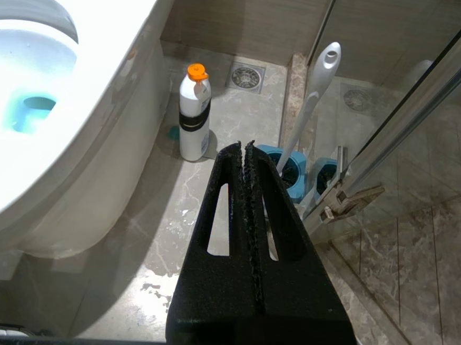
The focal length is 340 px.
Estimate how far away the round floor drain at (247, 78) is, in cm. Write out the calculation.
Actual size: about 7.8 cm
Edge pixels: (231, 74), (259, 81)
Size in the image = sqrt((259 - 231)^2 + (81 - 74)^2) = 29 px
Depth = focal length * actual size / size in the image = 340 * 7.8 / 29 = 91.4 cm
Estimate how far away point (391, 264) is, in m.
0.670
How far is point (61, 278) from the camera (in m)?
0.649
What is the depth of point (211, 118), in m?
0.845
